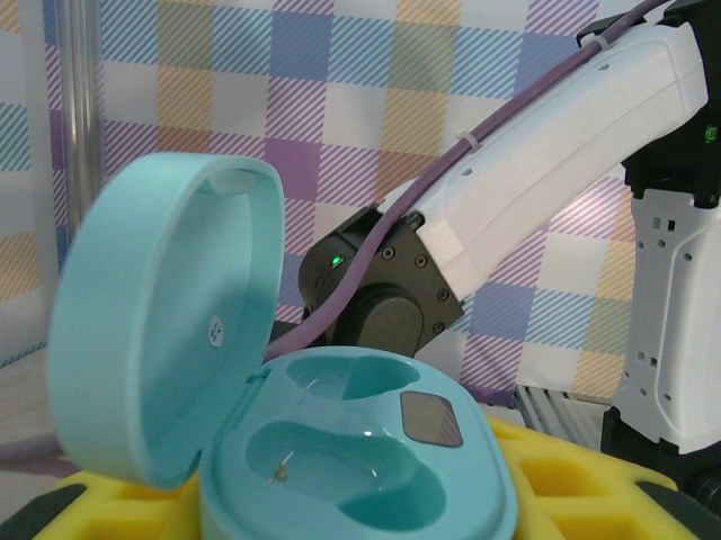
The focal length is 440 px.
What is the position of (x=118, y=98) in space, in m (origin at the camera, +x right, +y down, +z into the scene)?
(-0.368, -0.271, 0.687)

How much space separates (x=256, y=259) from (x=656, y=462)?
370 millimetres

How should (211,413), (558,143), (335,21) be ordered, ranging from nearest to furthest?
(211,413) → (558,143) → (335,21)

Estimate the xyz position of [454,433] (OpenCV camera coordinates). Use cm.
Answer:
(1.9, 3.1, 8.4)

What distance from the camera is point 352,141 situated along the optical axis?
2.164 ft

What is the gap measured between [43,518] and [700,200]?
0.337m

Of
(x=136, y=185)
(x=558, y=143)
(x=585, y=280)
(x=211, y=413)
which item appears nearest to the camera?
(x=136, y=185)

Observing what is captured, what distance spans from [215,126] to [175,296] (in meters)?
0.653

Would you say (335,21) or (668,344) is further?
(335,21)

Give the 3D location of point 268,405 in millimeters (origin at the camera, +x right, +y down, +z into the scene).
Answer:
(-17, 28, 90)

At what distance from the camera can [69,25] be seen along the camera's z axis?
2.081 feet

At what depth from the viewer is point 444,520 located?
0.063m

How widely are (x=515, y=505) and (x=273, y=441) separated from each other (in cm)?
4.3

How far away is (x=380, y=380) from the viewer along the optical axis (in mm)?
113

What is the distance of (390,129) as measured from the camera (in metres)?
0.649

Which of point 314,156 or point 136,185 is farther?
point 314,156

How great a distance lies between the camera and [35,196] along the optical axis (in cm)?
64.4

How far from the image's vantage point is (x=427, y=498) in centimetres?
7.4

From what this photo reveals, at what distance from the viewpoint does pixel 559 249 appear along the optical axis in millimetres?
658

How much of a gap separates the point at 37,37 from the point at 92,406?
76.4 cm

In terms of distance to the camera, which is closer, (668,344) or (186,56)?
(668,344)

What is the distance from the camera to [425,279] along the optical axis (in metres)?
0.211

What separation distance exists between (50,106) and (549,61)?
0.719m
